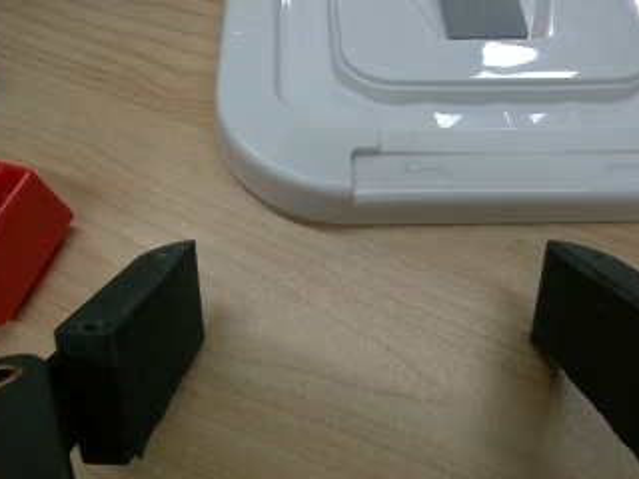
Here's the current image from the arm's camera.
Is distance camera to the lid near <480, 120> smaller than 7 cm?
no
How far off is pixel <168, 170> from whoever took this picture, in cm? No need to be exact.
Roughly 13 cm.
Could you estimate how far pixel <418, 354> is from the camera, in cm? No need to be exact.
10 cm from the camera.
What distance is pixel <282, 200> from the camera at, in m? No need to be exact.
0.11 m.
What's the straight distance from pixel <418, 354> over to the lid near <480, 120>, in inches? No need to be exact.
My estimate is 3 in.
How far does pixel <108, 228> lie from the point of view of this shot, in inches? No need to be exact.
About 5 in from the camera.
